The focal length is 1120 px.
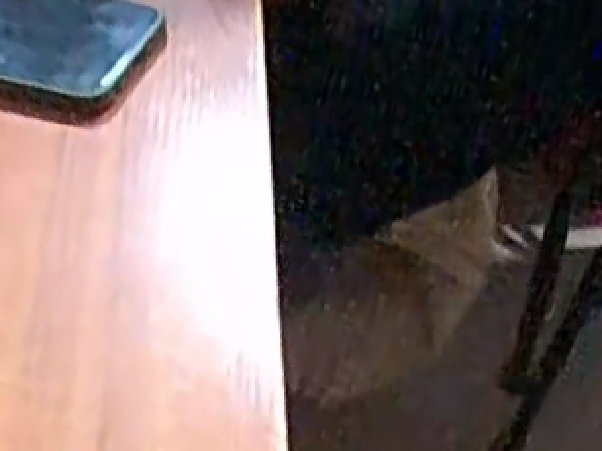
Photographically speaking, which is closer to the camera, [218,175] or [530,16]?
[218,175]

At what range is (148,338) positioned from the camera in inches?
16.55

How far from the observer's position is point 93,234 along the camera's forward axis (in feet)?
1.512

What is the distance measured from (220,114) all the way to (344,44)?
13.67 inches

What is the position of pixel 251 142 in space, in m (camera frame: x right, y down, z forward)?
(-0.021, -0.036, 0.481)

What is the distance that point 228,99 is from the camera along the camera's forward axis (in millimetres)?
507

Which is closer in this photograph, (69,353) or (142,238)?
(69,353)

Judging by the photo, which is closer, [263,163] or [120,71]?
[263,163]

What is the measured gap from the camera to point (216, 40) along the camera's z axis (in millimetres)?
544

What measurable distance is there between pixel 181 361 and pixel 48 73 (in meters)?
0.178

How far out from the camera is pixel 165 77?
0.540m

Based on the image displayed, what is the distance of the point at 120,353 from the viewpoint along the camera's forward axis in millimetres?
416

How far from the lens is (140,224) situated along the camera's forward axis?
46.4 centimetres

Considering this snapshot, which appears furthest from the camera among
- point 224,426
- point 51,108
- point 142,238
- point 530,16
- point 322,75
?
point 322,75

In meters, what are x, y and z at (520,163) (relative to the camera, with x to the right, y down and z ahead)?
(0.173, -0.049, 0.879)

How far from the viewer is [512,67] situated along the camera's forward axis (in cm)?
80.9

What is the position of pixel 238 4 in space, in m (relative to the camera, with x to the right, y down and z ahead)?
(-0.032, -0.111, 0.562)

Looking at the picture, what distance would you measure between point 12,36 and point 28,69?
0.087ft

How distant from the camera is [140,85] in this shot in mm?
530

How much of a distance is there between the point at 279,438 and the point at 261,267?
7.9 centimetres

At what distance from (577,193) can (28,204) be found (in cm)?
51.9

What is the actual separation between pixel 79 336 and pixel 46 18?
0.630 feet

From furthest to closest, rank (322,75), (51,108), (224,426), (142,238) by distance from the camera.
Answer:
(322,75) > (51,108) > (142,238) > (224,426)
